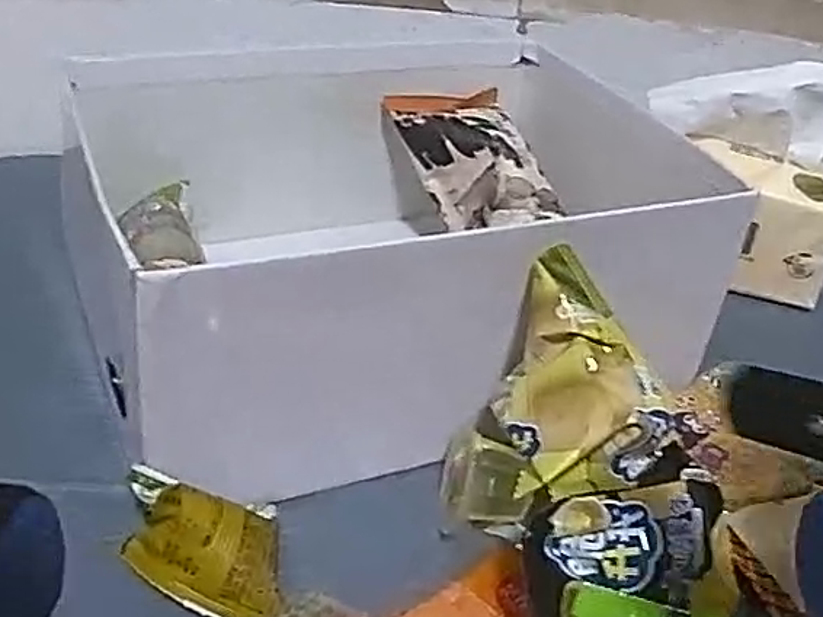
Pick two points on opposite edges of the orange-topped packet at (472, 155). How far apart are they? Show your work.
Actual size ≈ 6.2 cm
Endpoints: (421, 184), (518, 131)
Size in the image = √((518 − 421)² + (184 − 131)²) = 111 px
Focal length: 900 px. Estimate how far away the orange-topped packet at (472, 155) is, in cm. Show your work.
Distance = focal length × actual size ÷ size in the image = 900 × 6.2 ÷ 111 = 50.3 cm
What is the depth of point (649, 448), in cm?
31.0
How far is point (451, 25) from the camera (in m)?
0.595
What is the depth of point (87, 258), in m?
0.387
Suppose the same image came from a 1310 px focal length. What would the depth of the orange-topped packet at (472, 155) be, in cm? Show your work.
Distance = focal length × actual size ÷ size in the image = 1310 × 6.2 ÷ 111 = 73.2 cm
